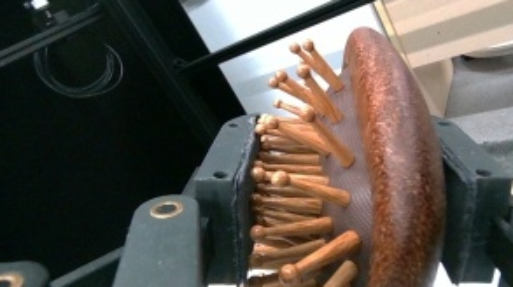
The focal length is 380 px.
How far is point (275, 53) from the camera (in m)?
1.557
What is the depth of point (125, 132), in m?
1.389
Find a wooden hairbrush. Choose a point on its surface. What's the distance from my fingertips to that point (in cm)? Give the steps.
Where the fingertips would meet: at (333, 142), depth ≈ 11.2 cm
Wooden hairbrush: at (347, 198), depth ≈ 8.8 cm
Ahead = object depth − fingertip depth = 8.8 − 11.2 = -2.4 cm
Right of the fingertips ≈ 0.1 cm
Down from the fingertips ≈ 1.1 cm
Total distance = √(ahead² + right² + down²) = √((-2.4)² + 0.1² + 1.1²) = 2.6 cm
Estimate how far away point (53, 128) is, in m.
1.236
